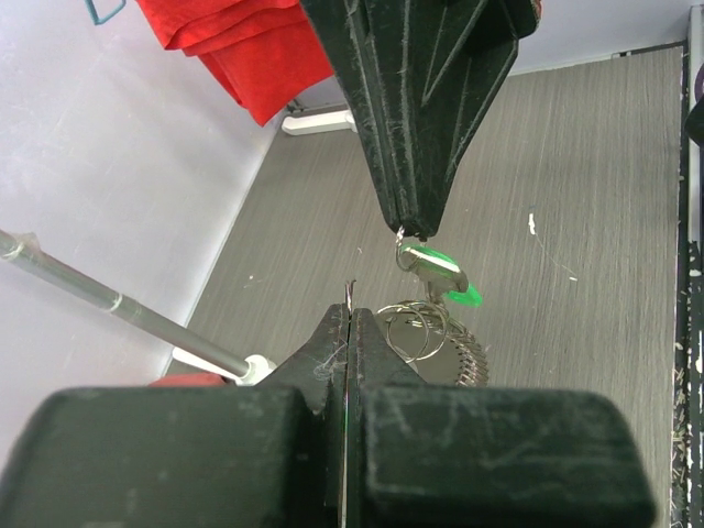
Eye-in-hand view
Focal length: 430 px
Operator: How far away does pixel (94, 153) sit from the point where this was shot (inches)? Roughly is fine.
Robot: About 25 in from the camera.
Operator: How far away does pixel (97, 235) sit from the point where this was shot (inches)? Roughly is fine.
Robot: About 26 in from the camera.
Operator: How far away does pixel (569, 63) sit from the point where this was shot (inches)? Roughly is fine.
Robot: About 26 in from the camera.
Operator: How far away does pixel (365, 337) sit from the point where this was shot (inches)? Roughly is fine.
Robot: About 4 in from the camera.
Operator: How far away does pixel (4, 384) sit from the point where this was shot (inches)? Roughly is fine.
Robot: About 22 in from the camera.
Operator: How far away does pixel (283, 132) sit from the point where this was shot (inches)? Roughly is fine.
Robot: About 36 in from the camera.
